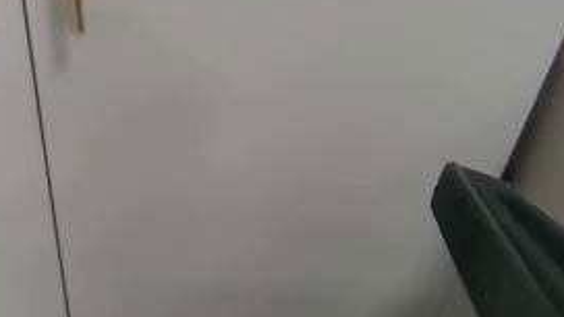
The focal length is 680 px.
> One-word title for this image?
Cabinet
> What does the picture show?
A blurry close-up of a plain pale surface, like a cabinet door, with a thin dark seam, a bit of a gold-coloured handle and a dark object at the right edge.
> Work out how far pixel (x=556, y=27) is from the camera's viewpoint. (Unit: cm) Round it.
57 cm
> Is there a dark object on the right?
Yes, a dark object is at the right edge.
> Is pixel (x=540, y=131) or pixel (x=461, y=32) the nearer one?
pixel (x=461, y=32)
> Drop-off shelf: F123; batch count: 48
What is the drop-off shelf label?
F123
